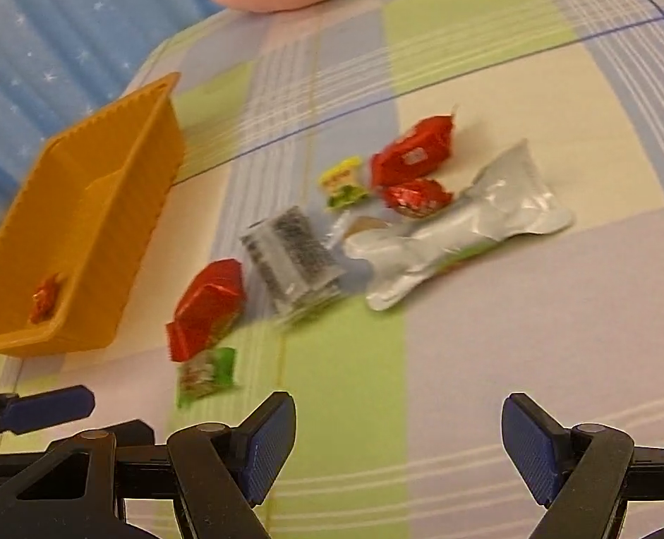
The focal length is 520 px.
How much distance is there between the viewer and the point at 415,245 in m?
0.26

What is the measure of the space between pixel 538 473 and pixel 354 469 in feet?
0.48

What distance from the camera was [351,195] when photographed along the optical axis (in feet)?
1.08

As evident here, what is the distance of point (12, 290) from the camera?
0.46 meters

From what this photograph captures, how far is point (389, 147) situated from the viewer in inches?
12.48

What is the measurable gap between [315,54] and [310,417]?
1.199 feet

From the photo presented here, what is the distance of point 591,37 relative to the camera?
32.7 cm

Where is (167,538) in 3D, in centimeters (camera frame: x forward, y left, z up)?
(23.6, 8.8, -13.6)

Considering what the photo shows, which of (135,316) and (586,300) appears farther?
(135,316)

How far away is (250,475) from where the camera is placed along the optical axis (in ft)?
0.31

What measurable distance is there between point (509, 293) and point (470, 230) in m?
0.04

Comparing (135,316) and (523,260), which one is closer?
(523,260)

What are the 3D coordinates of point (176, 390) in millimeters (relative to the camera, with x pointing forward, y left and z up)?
(314, 98, -74)

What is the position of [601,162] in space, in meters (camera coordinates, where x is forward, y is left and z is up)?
(0.262, -0.148, 0.061)

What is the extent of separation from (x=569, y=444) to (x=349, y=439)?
0.16 metres

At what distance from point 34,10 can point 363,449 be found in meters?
0.98

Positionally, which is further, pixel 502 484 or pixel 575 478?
pixel 502 484

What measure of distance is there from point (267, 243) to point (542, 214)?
159 millimetres

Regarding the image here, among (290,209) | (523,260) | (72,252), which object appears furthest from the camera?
(72,252)

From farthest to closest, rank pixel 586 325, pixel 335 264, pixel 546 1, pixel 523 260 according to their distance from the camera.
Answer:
pixel 546 1 > pixel 335 264 > pixel 523 260 > pixel 586 325

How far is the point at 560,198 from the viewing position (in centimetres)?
26.2

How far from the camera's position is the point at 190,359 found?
302mm

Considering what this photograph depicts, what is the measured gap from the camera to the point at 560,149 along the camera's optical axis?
0.28 m
